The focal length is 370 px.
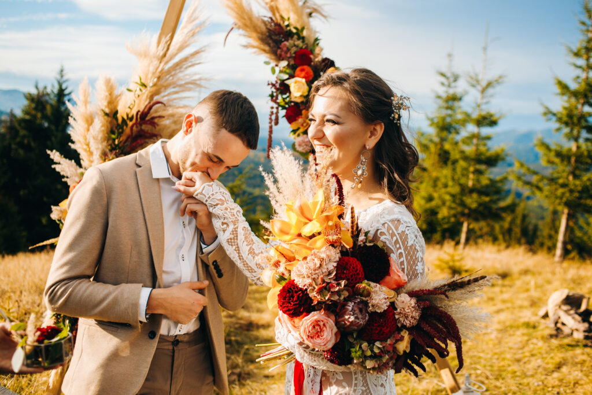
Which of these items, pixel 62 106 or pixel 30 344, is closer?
pixel 30 344

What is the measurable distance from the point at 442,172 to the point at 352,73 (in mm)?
13667

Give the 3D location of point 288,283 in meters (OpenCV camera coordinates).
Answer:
(-0.03, 0.36, 1.54)

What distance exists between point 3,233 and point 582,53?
1859 centimetres

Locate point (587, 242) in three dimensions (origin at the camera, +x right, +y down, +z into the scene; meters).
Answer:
(11.44, 1.75, 14.41)

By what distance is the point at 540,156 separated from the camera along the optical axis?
1345cm

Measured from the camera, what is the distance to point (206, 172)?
6.86ft

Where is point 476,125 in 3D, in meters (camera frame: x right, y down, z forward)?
(7.45, -2.96, 15.12)

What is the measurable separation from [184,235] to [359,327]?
3.67 ft

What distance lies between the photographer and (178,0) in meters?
2.98

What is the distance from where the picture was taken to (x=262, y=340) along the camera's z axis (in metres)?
5.80

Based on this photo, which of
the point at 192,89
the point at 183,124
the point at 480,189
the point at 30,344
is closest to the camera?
the point at 30,344

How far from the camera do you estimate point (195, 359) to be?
6.86 ft

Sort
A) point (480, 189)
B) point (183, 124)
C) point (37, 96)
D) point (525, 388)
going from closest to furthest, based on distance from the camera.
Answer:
1. point (183, 124)
2. point (525, 388)
3. point (37, 96)
4. point (480, 189)

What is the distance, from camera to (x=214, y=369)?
7.07ft

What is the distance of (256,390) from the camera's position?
4.38 meters

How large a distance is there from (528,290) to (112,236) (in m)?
8.98

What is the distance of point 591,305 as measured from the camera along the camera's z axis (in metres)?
6.89

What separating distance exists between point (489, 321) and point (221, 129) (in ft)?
5.19

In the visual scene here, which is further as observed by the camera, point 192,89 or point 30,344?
point 192,89

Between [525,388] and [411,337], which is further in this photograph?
[525,388]

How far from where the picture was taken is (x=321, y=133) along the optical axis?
2.19 metres

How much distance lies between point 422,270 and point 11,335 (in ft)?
5.86
